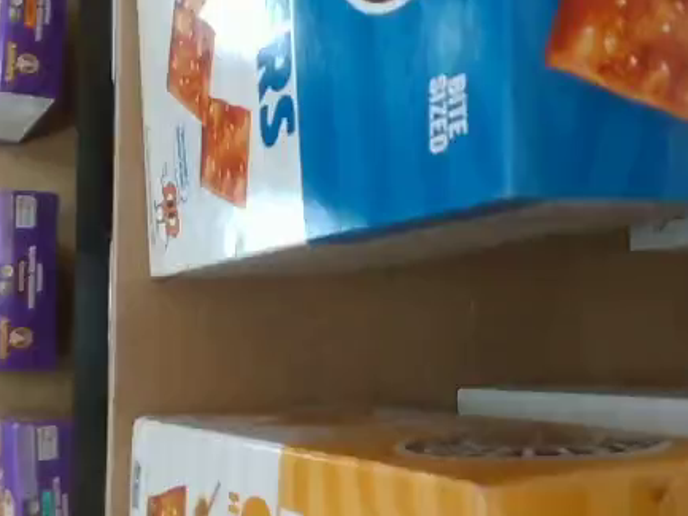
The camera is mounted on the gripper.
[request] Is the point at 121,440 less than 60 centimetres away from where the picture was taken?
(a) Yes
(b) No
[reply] a
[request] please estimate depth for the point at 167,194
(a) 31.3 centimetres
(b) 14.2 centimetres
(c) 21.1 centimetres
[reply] a
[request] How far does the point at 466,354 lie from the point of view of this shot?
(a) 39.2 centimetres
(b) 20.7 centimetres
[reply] a
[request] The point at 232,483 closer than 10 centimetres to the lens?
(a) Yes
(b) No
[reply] b
